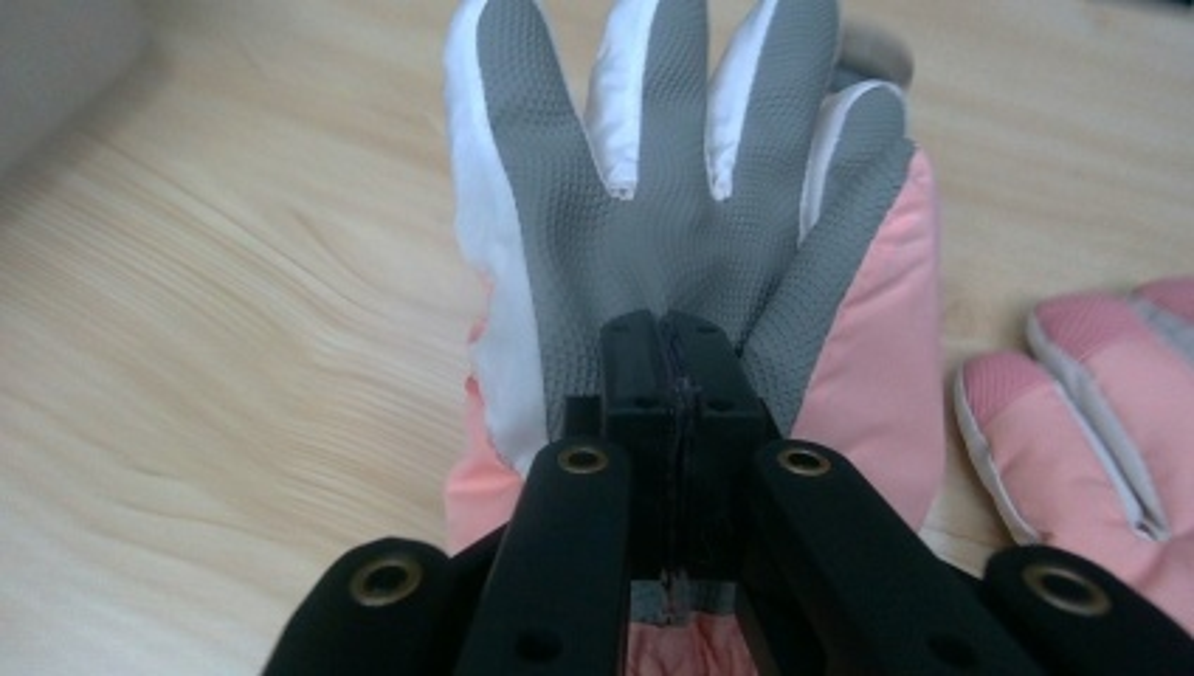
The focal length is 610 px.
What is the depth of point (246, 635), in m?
0.160
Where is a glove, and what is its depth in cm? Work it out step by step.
Pixel: (727, 204)
Edge pixels: (482, 274), (936, 274)
Size in pixels = 936 - 482 = 454 px
True size ≈ 10.0 cm
Distance from the camera = focal length × true size / size in pixels = 610 × 10.0 / 454 = 13.4 cm
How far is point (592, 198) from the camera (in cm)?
13.0
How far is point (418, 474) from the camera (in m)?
0.179
